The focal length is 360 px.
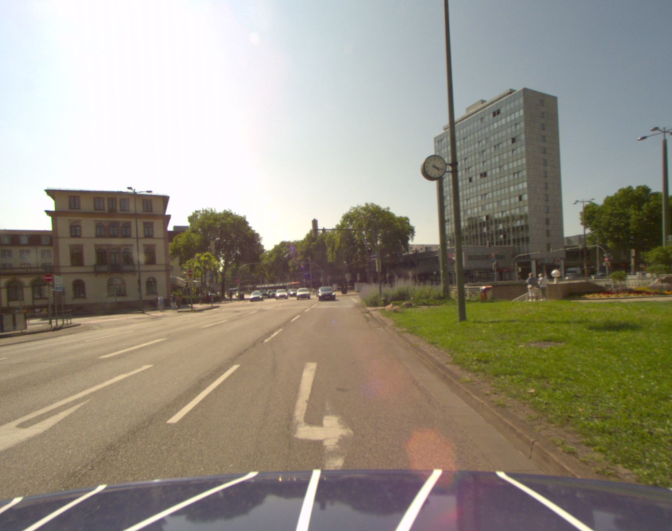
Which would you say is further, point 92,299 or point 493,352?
point 92,299

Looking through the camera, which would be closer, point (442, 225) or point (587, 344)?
point (587, 344)

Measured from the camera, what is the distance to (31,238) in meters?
73.3

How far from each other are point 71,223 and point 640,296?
186 feet

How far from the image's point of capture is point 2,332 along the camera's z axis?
16.4m

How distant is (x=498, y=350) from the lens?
7.19 meters

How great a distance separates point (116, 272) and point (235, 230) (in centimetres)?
2837

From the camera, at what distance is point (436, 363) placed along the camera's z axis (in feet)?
22.1

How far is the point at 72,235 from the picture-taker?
148 ft

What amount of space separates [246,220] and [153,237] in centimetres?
2637

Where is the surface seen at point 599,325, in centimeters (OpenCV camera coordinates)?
(577, 134, 810)

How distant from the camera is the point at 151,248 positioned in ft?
162

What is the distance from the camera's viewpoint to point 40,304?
43.3m

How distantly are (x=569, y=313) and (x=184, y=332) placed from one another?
13.2m

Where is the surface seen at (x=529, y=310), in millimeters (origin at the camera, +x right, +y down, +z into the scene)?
(6450, 1538, 12294)

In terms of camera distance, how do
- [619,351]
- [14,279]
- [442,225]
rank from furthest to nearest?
1. [14,279]
2. [442,225]
3. [619,351]

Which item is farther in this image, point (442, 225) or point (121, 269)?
point (121, 269)

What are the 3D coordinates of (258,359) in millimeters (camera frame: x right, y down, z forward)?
(-1827, 2191, 8092)

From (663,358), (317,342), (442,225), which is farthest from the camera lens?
(442,225)

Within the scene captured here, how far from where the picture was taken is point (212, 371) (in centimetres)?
693

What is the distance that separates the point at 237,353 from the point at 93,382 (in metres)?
3.24

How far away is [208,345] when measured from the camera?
10310 millimetres

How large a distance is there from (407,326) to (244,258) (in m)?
65.6
